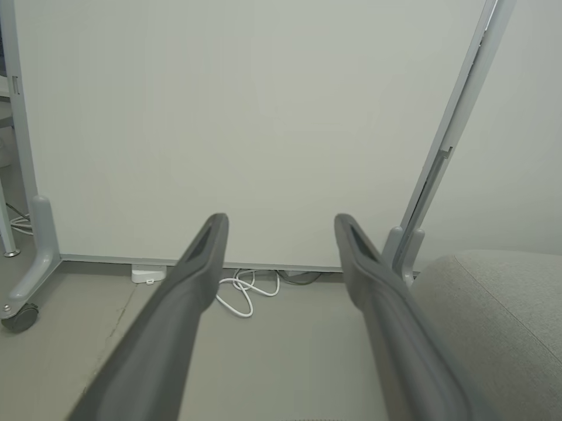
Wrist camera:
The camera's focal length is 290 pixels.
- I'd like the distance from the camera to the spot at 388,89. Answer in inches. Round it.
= 26
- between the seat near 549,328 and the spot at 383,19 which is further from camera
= spot at 383,19
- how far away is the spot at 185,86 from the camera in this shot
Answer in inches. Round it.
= 24
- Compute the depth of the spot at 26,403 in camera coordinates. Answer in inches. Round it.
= 20
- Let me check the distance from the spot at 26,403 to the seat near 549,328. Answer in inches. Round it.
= 35
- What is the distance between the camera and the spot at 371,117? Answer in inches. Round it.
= 27
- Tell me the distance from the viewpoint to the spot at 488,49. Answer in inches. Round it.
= 25
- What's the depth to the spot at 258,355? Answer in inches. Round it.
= 27
